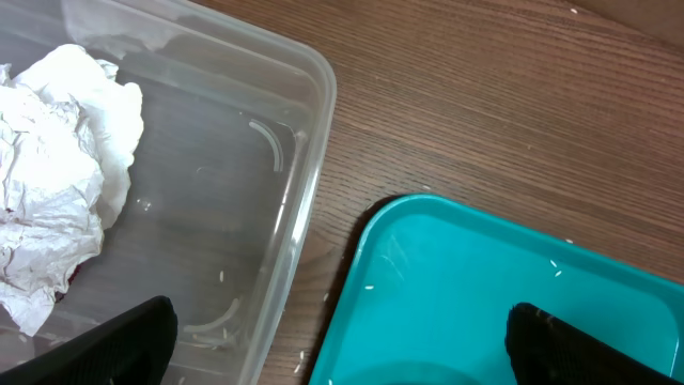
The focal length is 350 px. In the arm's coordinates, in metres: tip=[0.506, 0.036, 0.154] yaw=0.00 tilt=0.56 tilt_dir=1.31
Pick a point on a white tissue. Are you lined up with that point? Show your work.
White tissue: at (70, 112)
Going straight down, the gripper lands at: (306, 258)
Offset right in the picture: about -0.131 m
Offset up in the picture: about 0.083 m
Picture right, in the arm's axes = (cos(yaw), sin(yaw)) = (cos(0.00), sin(0.00)) = (1.000, 0.000)
Picture up, in the arm's axes = (-sin(yaw), cos(yaw)) = (0.000, 1.000)
Move = offset right * picture right + offset up * picture up = -0.131 * (1.000, 0.000) + 0.083 * (0.000, 1.000) = (-0.131, 0.083) m
Target = tip + move = (0.506, 0.036) + (-0.131, 0.083) = (0.375, 0.119) m
Length of the move = sqrt((-0.131)^2 + 0.083^2) = 0.155 m
Lined up (within 0.02 m)? 0.155 >= 0.02, so no
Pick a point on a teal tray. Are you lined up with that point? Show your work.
Teal tray: at (450, 263)
Going straight down, the gripper lands at: (306, 258)
Offset right in the picture: about 0.108 m
Offset up in the picture: about -0.004 m
Picture right, in the arm's axes = (cos(yaw), sin(yaw)) = (cos(0.00), sin(0.00)) = (1.000, 0.000)
Picture up, in the arm's axes = (-sin(yaw), cos(yaw)) = (0.000, 1.000)
Move = offset right * picture right + offset up * picture up = 0.108 * (1.000, 0.000) + (-0.004) * (0.000, 1.000) = (0.108, -0.004) m
Target = tip + move = (0.506, 0.036) + (0.108, -0.004) = (0.614, 0.032) m
Length of the move = sqrt(0.108^2 + (-0.004)^2) = 0.108 m
Lined up (within 0.02 m)? 0.108 >= 0.02, so no
